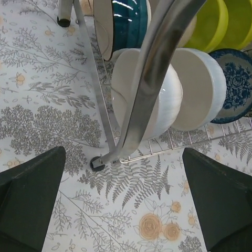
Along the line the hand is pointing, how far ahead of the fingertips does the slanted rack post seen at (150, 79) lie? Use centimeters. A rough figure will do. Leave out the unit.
3
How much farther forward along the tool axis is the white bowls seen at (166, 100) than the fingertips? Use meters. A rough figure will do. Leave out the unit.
0.08
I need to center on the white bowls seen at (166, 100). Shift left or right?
right
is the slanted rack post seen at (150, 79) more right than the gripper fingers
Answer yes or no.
Yes
